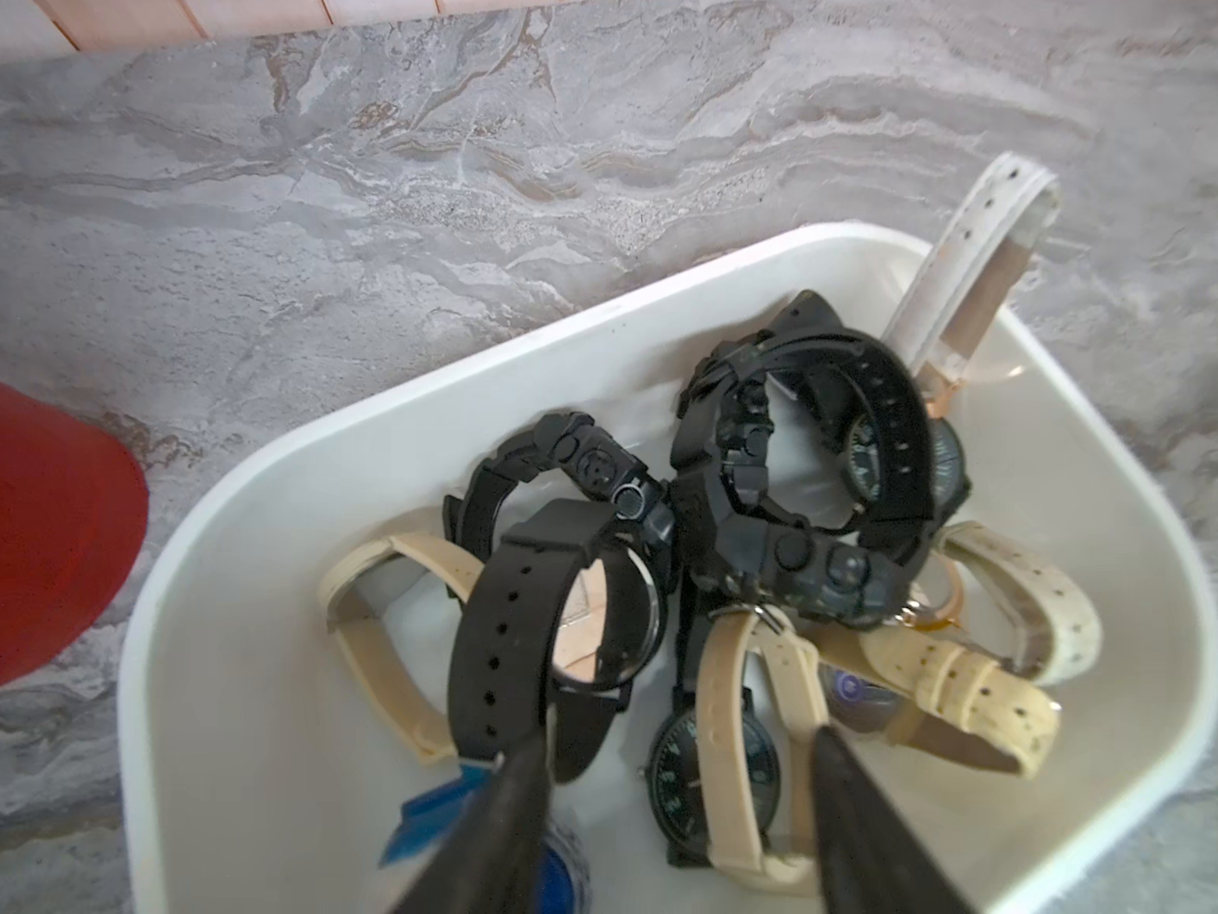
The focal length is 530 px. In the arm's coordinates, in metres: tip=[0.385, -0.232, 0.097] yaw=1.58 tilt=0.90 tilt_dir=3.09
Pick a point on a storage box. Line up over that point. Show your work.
Storage box: pixel (427, 385)
Spot straight below the gripper: (661, 739)
Error right in the picture ~ -0.064 m
Error up in the picture ~ 0.080 m
Picture right, in the arm's axes = (cos(yaw), sin(yaw)) = (cos(1.58), sin(1.58)) = (-0.009, 1.000)
Picture up, in the arm's axes = (-sin(yaw), cos(yaw)) = (-1.000, -0.009)
Move = error right * picture right + error up * picture up = -0.064 * (-0.009, 1.000) + 0.080 * (-1.000, -0.009) = (-0.079, -0.065) m
Target = tip + move = (0.385, -0.232) + (-0.079, -0.065) = (0.306, -0.297) m
Distance to move = sqrt((-0.079)**2 + (-0.065)**2) = 0.102 m
Already lined up (within 0.02 m)? 0.102 >= 0.02, so no
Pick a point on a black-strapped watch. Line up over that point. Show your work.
Black-strapped watch: pixel (501, 627)
Spot straight below the gripper: (661, 739)
Error right in the picture ~ -0.037 m
Error up in the picture ~ 0.021 m
Picture right, in the arm's axes = (cos(yaw), sin(yaw)) = (cos(1.58), sin(1.58)) = (-0.009, 1.000)
Picture up, in the arm's axes = (-sin(yaw), cos(yaw)) = (-1.000, -0.009)
Move = error right * picture right + error up * picture up = -0.037 * (-0.009, 1.000) + 0.021 * (-1.000, -0.009) = (-0.021, -0.037) m
Target = tip + move = (0.385, -0.232) + (-0.021, -0.037) = (0.364, -0.269) m
Distance to move = sqrt((-0.021)**2 + (-0.037)**2) = 0.043 m
Already lined up (within 0.02 m)? 0.043 >= 0.02, so no
